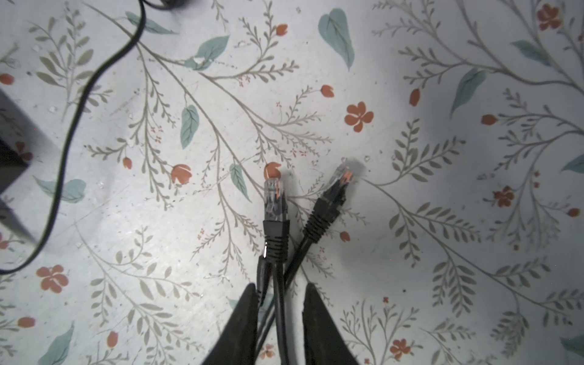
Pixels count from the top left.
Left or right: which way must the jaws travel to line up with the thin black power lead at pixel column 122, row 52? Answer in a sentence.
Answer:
With respect to the fingers, the thin black power lead at pixel column 122, row 52 is located on the left.
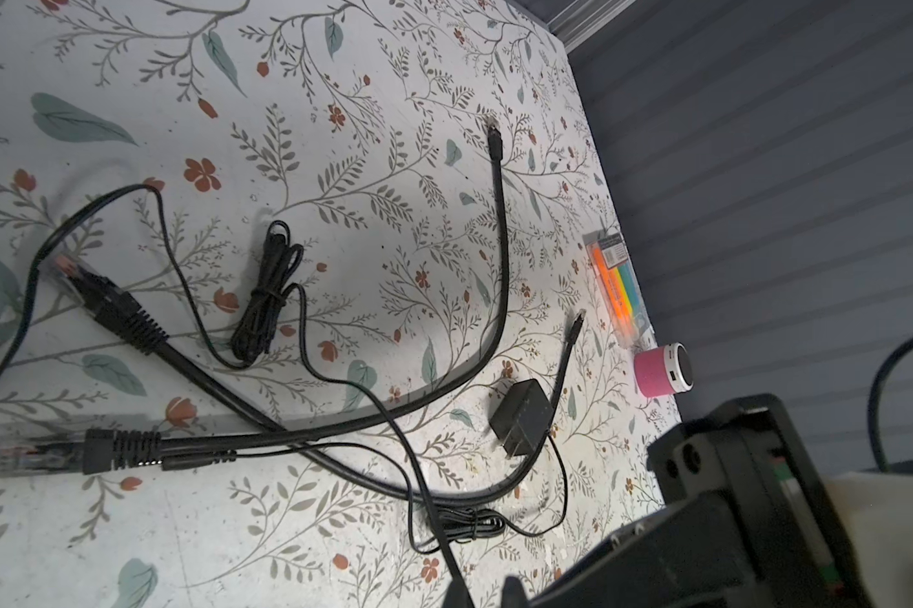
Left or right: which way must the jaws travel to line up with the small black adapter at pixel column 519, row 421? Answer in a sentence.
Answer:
With respect to the fingers, the small black adapter at pixel column 519, row 421 is located on the right.
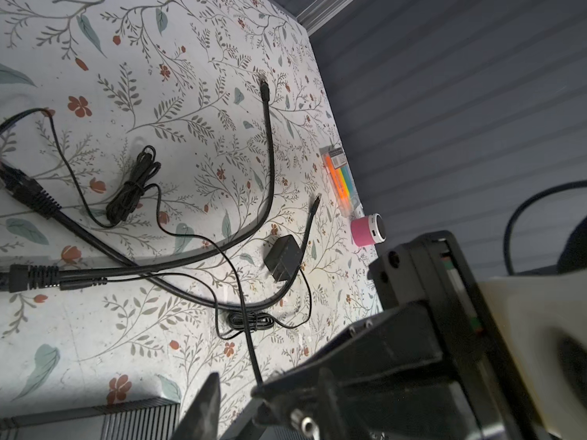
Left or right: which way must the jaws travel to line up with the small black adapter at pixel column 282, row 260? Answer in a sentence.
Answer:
With respect to the fingers, the small black adapter at pixel column 282, row 260 is located on the right.
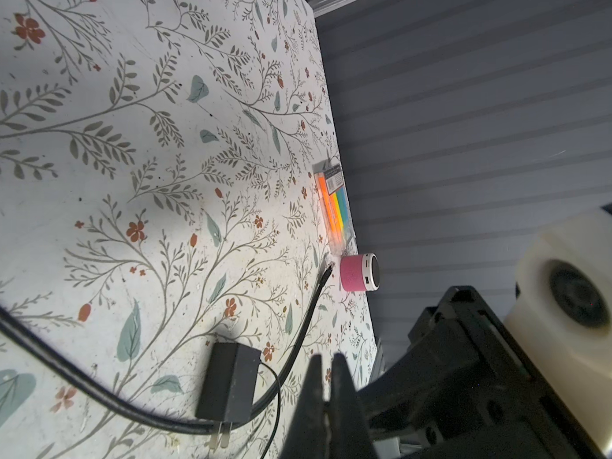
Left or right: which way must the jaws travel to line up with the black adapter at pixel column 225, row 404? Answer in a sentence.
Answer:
With respect to the fingers, the black adapter at pixel column 225, row 404 is located on the left.
